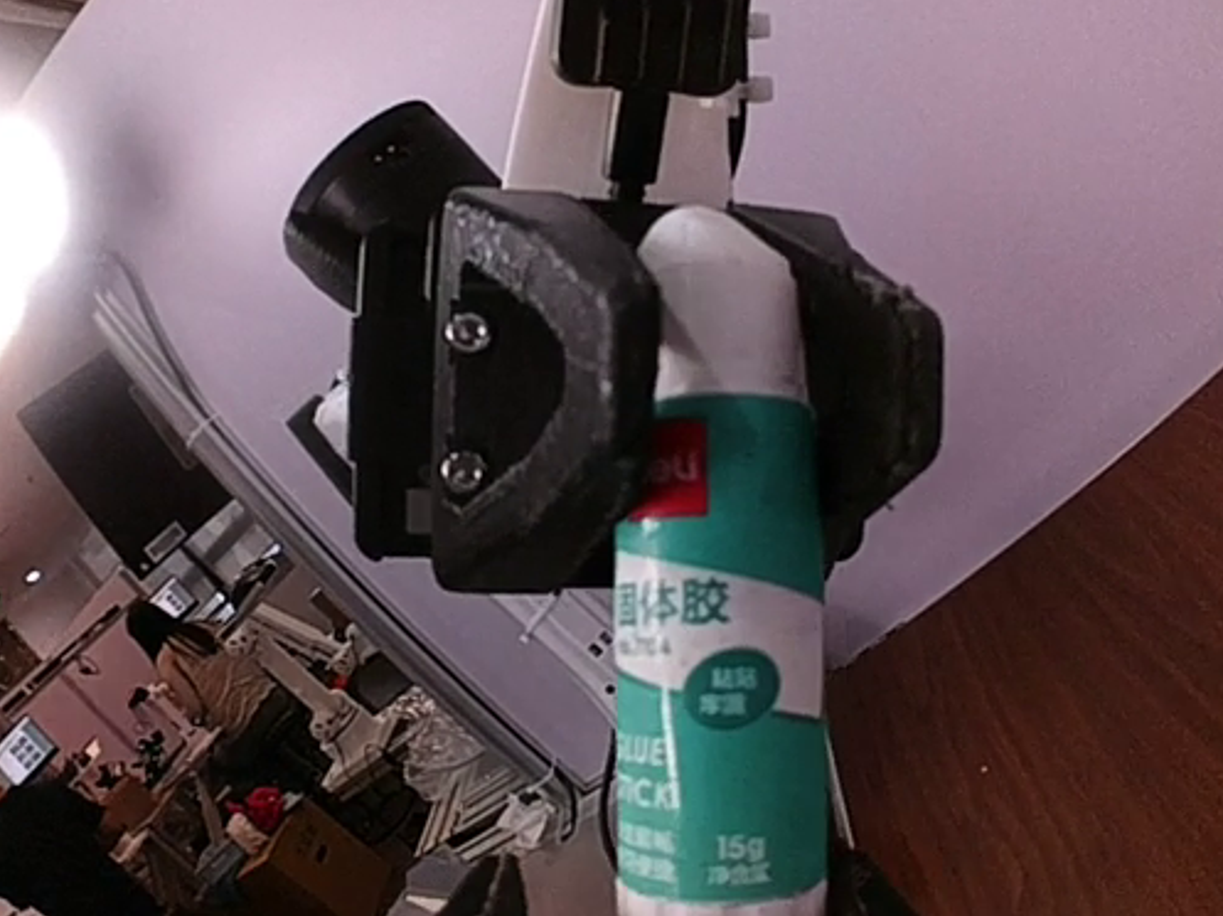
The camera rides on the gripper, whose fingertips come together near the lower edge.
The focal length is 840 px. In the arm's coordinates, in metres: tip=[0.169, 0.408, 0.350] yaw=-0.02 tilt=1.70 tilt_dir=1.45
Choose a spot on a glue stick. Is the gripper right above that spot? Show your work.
Glue stick: pixel (709, 700)
Where the gripper would land: below the image
Offset right in the image ≈ 0.023 m
Offset up in the image ≈ -0.006 m (as if seen from straight overhead; perspective puts the point's pixel above the landing spot)
Image right, in the arm's axes = (cos(yaw), sin(yaw)) = (cos(-0.02), sin(-0.02)) = (1.000, -0.020)
Image up, in the arm's axes = (-sin(yaw), cos(yaw)) = (0.020, 1.000)
Move = offset right × image right + offset up × image up = 0.023 × (1.000, -0.020) + (-0.006) × (0.020, 1.000) = (0.023, -0.006) m
Goal = tip + move = (0.169, 0.408) + (0.023, -0.006) = (0.192, 0.402) m
Length of the move = √(0.023² + (-0.006)²) = 0.024 m
Lined up (within 0.02 m)? 0.024 ≥ 0.02, so no
